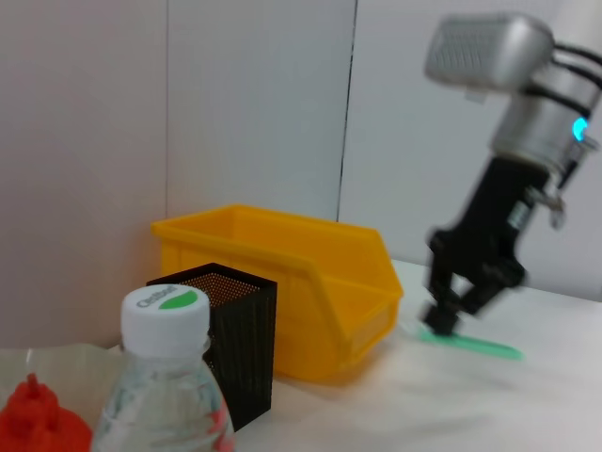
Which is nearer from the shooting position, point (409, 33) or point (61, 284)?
point (61, 284)

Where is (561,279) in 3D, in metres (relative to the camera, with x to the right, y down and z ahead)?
(0.376, 0.072, 0.816)

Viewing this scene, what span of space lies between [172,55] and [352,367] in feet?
1.176

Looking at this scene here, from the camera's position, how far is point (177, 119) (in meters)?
0.604

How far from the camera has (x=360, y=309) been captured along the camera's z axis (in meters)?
0.597

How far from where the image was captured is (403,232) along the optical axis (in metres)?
0.916

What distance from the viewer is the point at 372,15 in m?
0.882

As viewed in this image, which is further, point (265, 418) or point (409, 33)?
point (409, 33)

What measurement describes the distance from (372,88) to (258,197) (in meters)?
0.285

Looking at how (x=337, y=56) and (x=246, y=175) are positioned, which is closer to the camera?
(x=246, y=175)

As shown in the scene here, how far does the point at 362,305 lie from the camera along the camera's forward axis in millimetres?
596

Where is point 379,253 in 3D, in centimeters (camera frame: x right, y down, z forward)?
(8.7, 2.6, 58.7)

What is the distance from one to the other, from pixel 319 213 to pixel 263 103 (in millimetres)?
243

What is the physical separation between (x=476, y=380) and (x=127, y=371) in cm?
41.4

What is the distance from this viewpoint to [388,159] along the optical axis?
909 millimetres

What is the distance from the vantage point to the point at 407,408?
1.608 feet

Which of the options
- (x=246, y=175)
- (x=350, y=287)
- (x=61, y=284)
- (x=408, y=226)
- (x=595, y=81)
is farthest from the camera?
(x=408, y=226)

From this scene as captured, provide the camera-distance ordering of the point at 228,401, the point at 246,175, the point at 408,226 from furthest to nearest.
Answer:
the point at 408,226, the point at 246,175, the point at 228,401

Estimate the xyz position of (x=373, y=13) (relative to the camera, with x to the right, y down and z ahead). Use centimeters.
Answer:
(12.1, -32.8, 88.1)

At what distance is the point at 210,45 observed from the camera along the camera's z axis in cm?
62.7

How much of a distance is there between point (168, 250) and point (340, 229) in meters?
0.178

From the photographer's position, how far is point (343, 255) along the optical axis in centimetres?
60.4

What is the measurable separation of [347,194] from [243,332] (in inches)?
22.23
